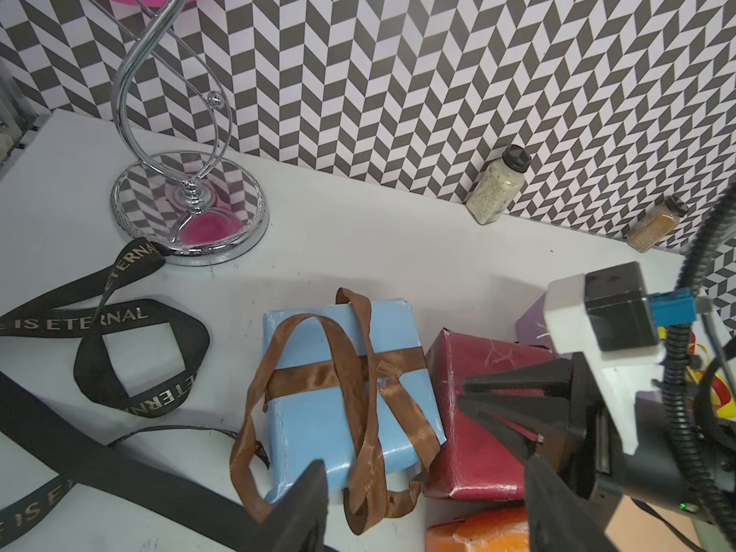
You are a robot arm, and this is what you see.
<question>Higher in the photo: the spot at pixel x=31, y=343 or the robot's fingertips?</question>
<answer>the spot at pixel x=31, y=343</answer>
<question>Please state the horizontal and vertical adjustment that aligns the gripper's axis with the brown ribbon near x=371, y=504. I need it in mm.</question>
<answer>left by 22 millimetres, down by 170 millimetres</answer>
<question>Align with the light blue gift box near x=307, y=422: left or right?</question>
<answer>left</answer>
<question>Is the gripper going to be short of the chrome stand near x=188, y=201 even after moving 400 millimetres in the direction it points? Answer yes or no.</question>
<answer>no</answer>
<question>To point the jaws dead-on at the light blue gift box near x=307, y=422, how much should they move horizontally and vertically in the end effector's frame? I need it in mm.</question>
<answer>left by 71 millimetres, down by 117 millimetres</answer>
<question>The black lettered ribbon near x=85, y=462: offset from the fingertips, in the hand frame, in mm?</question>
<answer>left by 241 millimetres, down by 143 millimetres, forward by 98 millimetres</answer>
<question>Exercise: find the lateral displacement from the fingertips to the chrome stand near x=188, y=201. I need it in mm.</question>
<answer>left by 246 millimetres</answer>
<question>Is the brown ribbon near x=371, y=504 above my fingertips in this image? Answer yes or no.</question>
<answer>no</answer>
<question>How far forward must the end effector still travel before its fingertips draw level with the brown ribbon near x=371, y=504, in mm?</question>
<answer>about 84 millimetres</answer>
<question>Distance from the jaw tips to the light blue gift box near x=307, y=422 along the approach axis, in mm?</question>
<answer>about 110 millimetres</answer>
